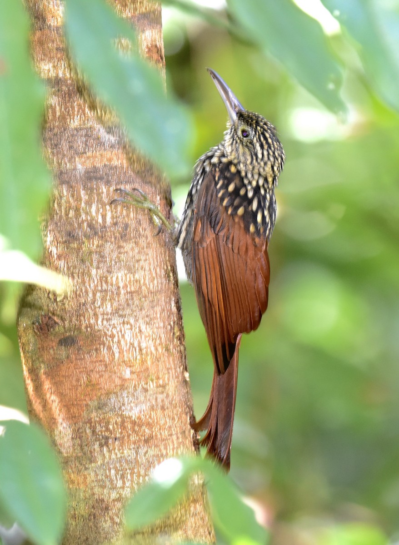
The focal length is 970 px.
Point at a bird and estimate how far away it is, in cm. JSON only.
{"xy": [228, 250], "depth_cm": 50.7}
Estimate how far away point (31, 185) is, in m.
0.26
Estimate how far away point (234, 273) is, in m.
0.50
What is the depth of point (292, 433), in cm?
66.8
